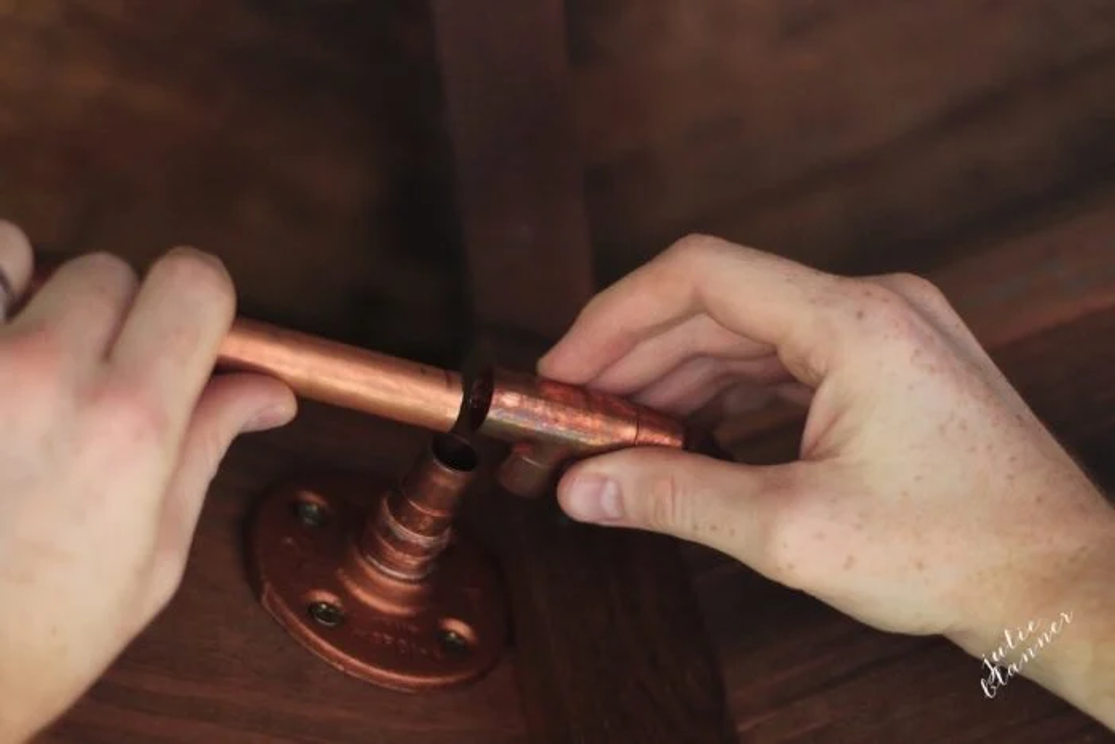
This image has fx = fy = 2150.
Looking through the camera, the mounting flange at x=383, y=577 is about 65.6 cm away.
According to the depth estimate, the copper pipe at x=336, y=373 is 60.2 cm from the camera.
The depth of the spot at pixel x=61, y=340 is 56.2 cm.
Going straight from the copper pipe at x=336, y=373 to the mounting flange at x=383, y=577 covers 8.3 cm.
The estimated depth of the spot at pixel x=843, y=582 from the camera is 62.6 cm.
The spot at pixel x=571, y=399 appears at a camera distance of 62.8 cm.
